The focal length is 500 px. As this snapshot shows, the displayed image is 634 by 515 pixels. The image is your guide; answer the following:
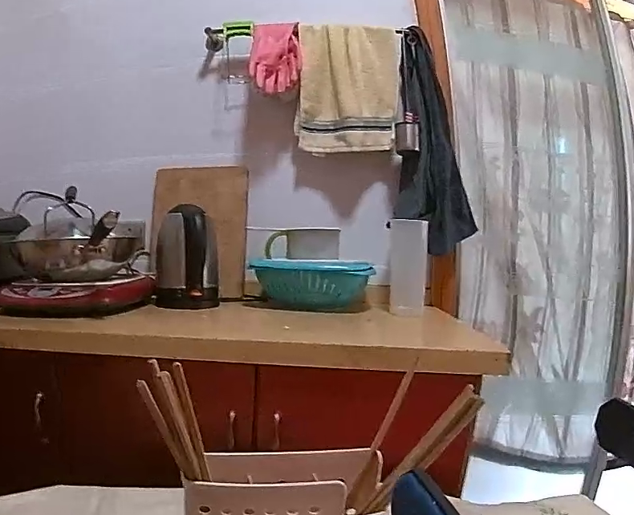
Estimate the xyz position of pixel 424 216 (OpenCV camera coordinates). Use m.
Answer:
(0.274, -0.108, 1.229)

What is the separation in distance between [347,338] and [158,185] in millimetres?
770

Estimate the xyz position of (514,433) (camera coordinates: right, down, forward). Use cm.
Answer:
(69.5, 54.8, 150.8)

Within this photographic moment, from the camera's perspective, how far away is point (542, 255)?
1510 mm

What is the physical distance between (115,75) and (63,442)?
41.74 inches

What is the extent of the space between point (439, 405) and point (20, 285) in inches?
34.43

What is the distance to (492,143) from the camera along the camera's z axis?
1.52 meters

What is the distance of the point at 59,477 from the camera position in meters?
0.77

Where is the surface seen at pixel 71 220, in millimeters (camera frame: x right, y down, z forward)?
(-499, -90, 934)

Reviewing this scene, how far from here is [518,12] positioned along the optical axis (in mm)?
1547

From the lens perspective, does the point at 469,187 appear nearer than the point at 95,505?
No

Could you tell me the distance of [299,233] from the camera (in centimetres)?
115.6

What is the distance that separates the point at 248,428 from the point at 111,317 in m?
0.36

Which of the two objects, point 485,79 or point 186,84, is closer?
point 186,84

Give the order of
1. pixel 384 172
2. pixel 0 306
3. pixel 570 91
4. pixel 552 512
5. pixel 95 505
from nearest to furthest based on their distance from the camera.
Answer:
pixel 95 505 < pixel 552 512 < pixel 0 306 < pixel 384 172 < pixel 570 91

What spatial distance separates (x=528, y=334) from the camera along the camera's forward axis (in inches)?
59.39

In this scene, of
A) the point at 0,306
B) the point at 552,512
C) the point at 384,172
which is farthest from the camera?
the point at 384,172

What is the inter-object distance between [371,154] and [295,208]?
0.26m

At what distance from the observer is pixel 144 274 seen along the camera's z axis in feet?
3.68

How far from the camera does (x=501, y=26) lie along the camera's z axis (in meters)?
1.54

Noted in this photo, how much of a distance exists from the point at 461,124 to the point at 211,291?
0.98 metres

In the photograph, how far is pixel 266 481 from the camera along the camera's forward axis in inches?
16.89

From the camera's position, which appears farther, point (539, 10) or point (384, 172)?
point (539, 10)
